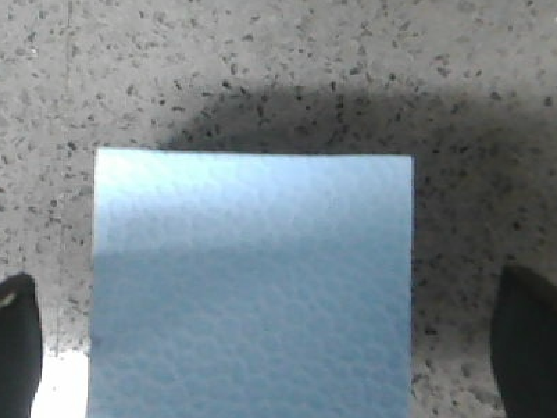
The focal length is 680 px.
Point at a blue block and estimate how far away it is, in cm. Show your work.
Position in the image: (252, 322)
Edge pixels: (94, 312), (409, 320)
Apparent span = √((409 − 94)² + (320 − 312)²) = 315 px
Physical span ≈ 5.8 cm
Distance = focal length × physical span / apparent span = 680 × 5.8 / 315 = 12.5 cm
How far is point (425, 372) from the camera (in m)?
0.186
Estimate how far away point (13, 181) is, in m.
0.186
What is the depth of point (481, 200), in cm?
19.0
